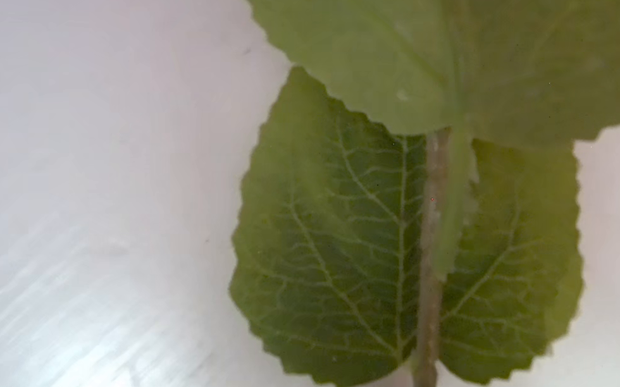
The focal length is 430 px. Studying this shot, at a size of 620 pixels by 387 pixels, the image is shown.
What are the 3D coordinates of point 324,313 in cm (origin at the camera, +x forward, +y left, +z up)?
(8.7, -0.4, -2.2)

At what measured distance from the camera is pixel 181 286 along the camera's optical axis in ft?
0.337

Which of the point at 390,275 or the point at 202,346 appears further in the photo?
the point at 202,346

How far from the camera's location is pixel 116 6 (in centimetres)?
9.9

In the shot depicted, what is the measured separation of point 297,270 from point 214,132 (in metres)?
0.034

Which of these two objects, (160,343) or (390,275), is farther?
(160,343)

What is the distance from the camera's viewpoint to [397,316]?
0.274 feet

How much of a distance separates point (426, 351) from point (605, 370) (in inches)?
2.40

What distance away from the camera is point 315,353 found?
0.088 m

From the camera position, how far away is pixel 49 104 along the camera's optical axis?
101mm

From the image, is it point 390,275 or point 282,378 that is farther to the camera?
point 282,378

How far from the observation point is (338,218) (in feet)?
0.281

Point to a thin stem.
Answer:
(429, 262)

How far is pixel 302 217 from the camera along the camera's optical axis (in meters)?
0.088

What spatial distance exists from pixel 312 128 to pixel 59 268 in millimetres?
59

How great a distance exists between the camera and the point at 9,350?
0.344 feet

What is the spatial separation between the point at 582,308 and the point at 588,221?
0.86 inches

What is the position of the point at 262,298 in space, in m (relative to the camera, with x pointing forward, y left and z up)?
(0.091, 0.008, -0.020)
